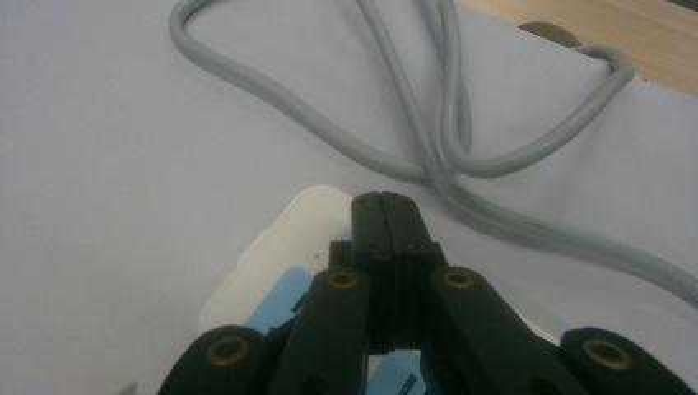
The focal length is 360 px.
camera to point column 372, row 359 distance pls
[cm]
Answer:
Its depth is about 11.2 cm.
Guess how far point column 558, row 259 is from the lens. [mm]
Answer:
It's 156 mm away.
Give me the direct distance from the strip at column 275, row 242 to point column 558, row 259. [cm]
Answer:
approx 12.2 cm
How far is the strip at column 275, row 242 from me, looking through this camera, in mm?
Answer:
Maybe 126 mm.
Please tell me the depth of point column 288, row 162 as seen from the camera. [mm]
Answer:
Approximately 170 mm.
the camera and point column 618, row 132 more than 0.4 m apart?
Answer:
no
